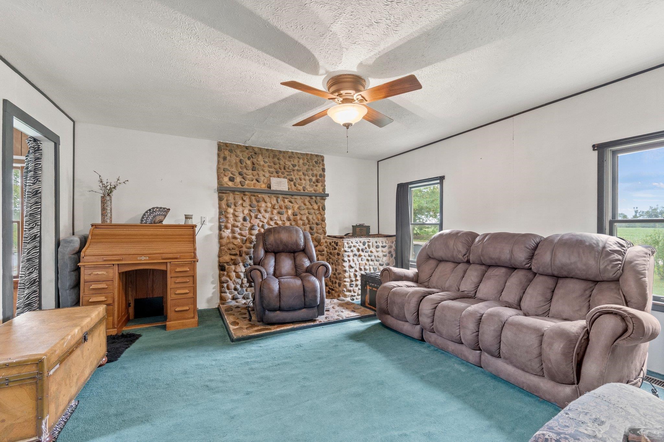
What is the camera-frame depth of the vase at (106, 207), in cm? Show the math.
Edges: (106, 195), (106, 223)
Physical size across the line of sight ≈ 31.9 cm
Size in the image = 223 − 195 = 28 px
Focal length ≈ 280 px
Distance = focal length × physical size ÷ size in the image = 280 × 31.9 ÷ 28 = 319.0 cm
